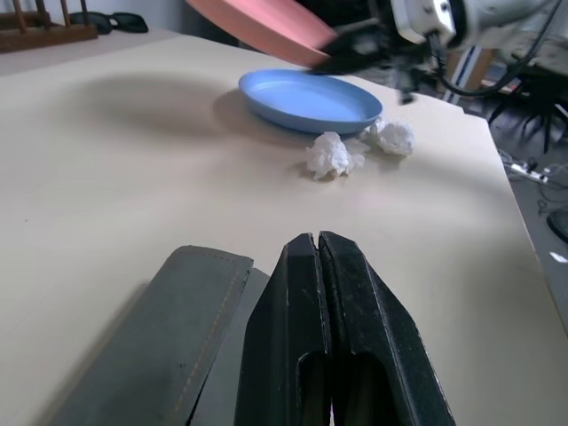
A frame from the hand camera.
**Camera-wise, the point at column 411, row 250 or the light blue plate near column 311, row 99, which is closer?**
point at column 411, row 250

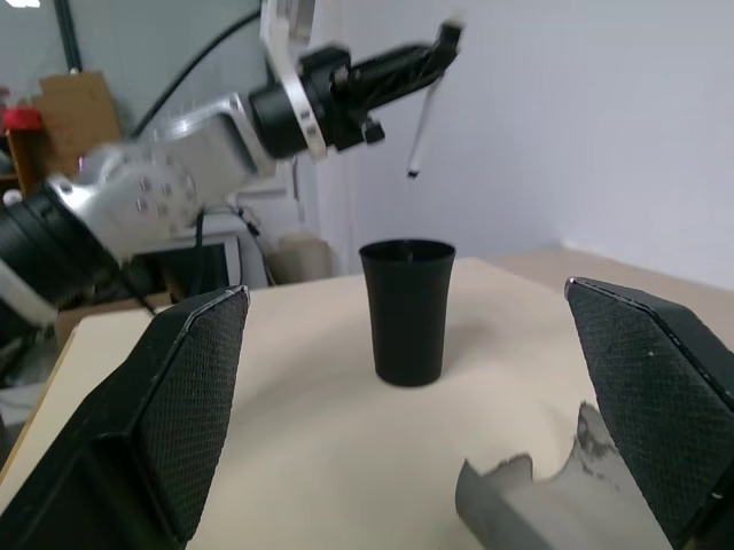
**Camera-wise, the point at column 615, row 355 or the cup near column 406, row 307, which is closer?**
point at column 615, row 355

